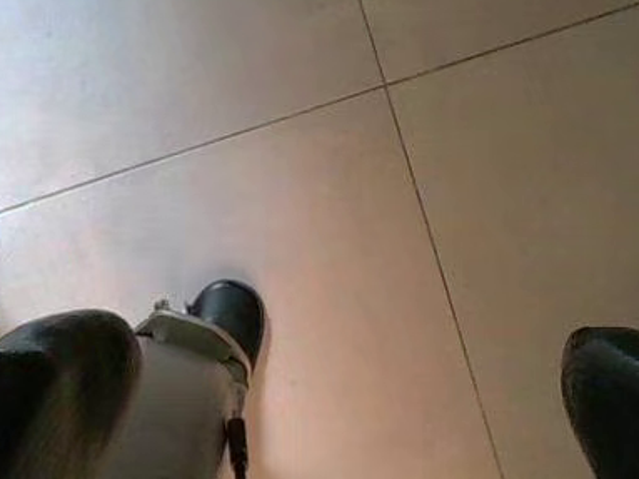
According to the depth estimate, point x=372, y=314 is 60.4 centimeters from the camera.
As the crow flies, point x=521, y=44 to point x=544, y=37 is 2.1 centimeters.
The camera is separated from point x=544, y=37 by 59.6 centimeters.
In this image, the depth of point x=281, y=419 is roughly 61.1 centimeters.
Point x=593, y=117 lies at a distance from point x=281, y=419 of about 38.3 centimeters.
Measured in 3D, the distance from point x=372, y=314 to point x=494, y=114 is 20.3 centimeters.
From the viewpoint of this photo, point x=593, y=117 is 59.5 centimeters away.
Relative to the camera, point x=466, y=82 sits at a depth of 59.9 centimeters.
